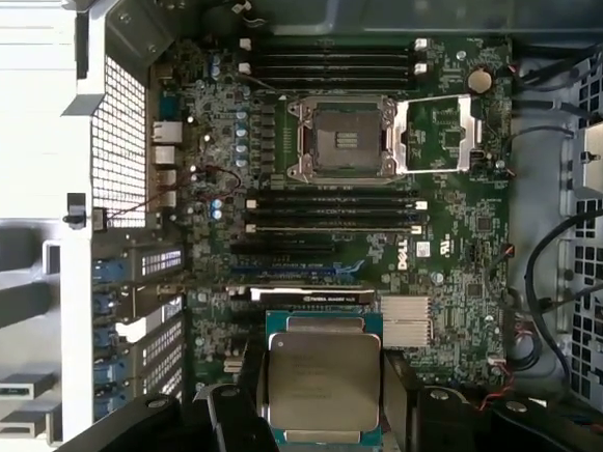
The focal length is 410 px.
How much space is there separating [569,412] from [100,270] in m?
0.389

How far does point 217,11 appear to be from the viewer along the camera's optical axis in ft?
1.054

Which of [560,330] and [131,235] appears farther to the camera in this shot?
[560,330]

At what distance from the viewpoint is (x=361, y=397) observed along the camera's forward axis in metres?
0.156

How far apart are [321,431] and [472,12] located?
33.0cm

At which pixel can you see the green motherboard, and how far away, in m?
[448,256], 0.366 m

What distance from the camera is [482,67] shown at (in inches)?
14.07

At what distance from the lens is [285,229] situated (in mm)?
359

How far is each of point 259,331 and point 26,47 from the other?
0.345 meters

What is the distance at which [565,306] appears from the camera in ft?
1.249

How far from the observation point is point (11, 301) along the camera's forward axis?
33.7cm

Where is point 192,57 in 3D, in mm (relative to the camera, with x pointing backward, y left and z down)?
(-363, 96, -149)

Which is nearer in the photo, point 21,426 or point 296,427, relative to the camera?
point 296,427

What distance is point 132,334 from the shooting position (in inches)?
10.12

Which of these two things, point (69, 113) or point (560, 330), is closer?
point (69, 113)

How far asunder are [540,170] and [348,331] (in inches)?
12.42

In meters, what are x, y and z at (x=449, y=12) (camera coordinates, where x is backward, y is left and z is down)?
(-0.330, -0.118, -0.169)

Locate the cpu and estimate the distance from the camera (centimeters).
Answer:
(325, 382), 15.6 centimeters

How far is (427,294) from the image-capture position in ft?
1.192
